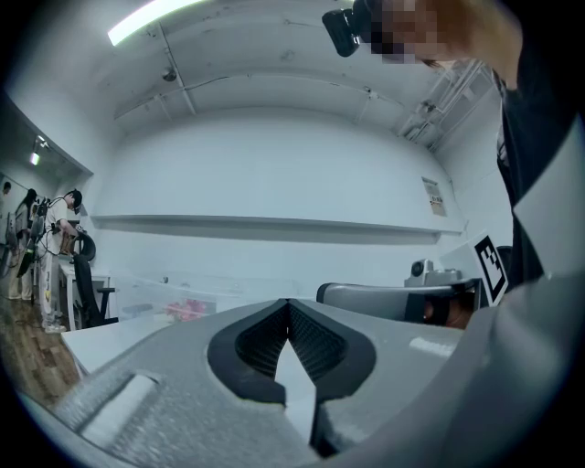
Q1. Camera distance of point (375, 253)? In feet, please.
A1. About 4.0 feet

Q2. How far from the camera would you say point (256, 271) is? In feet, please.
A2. About 3.6 feet

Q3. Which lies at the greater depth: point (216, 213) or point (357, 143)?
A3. Point (357, 143)

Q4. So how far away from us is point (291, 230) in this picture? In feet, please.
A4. About 4.0 feet

